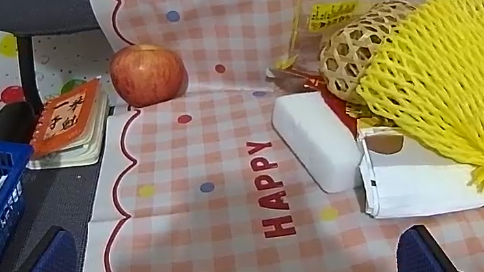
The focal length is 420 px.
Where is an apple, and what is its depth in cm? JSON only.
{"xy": [148, 74], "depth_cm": 44.0}
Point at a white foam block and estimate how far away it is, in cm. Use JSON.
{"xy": [308, 127], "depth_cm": 33.7}
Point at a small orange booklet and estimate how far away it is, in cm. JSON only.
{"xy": [64, 117], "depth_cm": 41.3}
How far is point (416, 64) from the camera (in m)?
0.30
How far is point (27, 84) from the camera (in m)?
0.48
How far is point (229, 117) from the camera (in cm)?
42.6
